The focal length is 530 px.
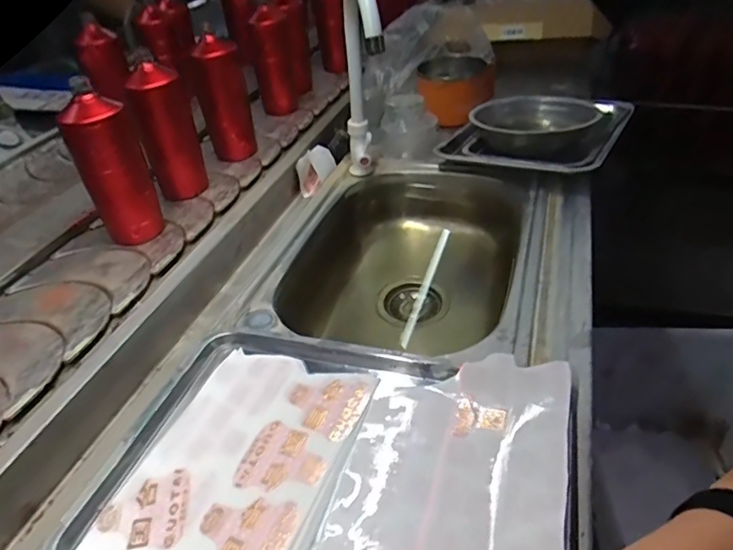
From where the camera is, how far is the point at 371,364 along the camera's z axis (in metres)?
0.547

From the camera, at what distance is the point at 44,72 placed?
1589 millimetres

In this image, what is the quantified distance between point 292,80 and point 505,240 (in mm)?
563

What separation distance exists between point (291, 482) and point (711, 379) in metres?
1.031

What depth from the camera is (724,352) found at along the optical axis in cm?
107.8

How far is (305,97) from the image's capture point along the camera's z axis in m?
1.126

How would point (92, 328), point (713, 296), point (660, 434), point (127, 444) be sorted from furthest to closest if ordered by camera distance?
point (713, 296), point (660, 434), point (92, 328), point (127, 444)

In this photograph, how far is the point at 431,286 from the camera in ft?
2.591

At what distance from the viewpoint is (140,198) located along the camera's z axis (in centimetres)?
72.7

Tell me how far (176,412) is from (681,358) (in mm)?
1049

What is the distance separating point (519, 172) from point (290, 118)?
47.8cm

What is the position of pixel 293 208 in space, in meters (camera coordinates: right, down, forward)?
(-0.124, -0.113, 0.906)

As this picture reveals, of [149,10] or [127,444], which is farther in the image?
[149,10]

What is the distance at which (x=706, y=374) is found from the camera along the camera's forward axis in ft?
3.670

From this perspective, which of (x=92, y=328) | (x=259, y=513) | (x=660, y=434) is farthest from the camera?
(x=660, y=434)

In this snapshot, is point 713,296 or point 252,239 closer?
point 252,239

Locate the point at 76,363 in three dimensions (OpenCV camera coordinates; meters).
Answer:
(-0.311, 0.095, 0.570)

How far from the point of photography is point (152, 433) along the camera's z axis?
19.67 inches

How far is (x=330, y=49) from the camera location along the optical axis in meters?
1.238

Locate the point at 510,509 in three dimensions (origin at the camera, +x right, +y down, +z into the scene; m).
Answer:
(0.110, 0.180, 0.408)

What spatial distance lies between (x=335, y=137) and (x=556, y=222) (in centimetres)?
43.2

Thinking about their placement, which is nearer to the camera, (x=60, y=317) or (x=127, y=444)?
(x=127, y=444)

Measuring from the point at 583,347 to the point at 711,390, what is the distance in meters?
0.797
